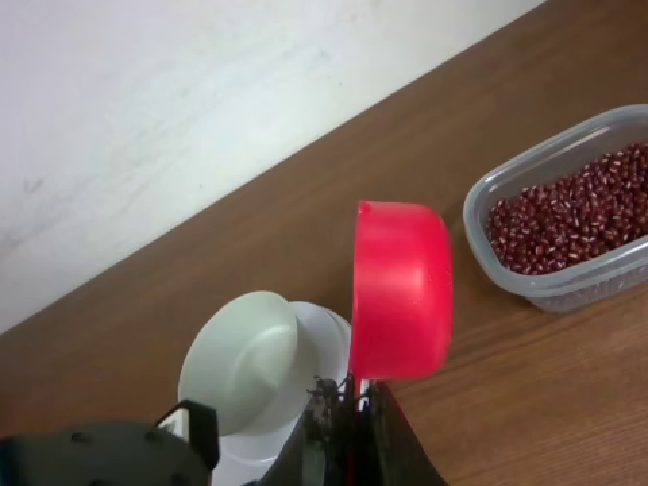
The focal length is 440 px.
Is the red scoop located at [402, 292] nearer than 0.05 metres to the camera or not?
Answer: No.
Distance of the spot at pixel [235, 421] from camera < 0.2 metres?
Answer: No.
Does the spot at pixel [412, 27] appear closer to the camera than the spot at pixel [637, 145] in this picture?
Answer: No.
